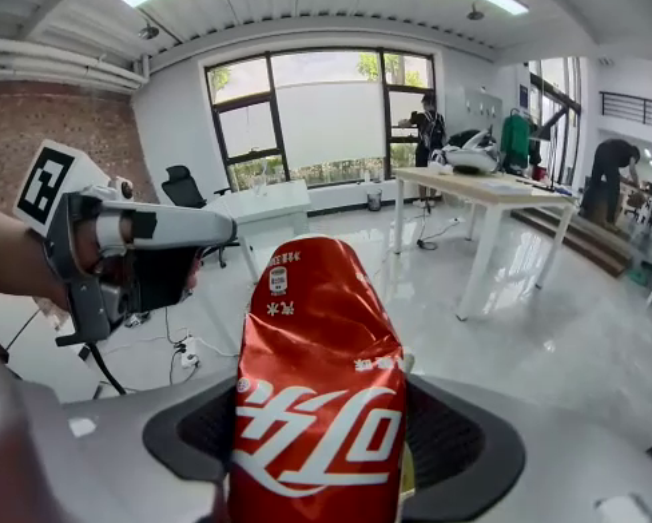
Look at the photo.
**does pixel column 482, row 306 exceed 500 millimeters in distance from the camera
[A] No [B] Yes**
B

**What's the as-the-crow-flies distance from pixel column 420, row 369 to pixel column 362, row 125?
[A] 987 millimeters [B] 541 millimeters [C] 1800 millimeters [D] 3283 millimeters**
D

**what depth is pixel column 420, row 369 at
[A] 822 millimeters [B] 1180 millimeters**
A

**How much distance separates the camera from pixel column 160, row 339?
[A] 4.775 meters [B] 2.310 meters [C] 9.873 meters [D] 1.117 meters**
D

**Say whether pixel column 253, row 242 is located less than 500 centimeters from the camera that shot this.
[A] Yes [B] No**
A

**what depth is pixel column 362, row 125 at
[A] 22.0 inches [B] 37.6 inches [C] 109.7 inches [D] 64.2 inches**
C

